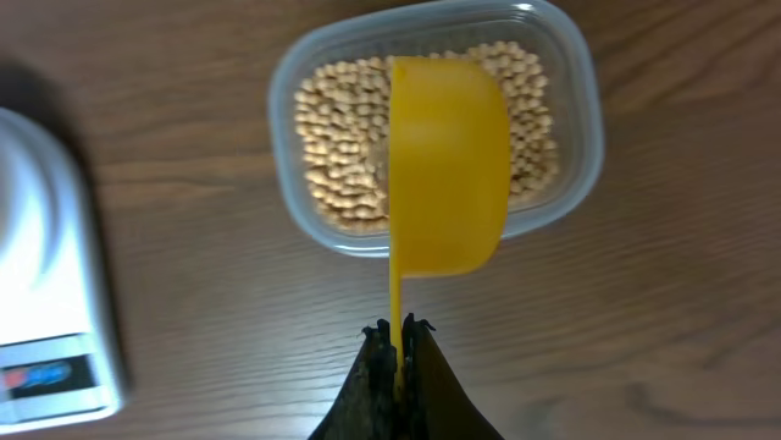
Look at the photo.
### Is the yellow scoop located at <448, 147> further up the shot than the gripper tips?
yes

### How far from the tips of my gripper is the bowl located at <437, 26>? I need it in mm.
171

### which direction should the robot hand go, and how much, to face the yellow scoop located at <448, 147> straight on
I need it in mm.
14 to the right, 48 up

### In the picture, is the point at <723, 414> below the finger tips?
yes

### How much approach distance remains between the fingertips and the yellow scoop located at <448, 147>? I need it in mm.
20

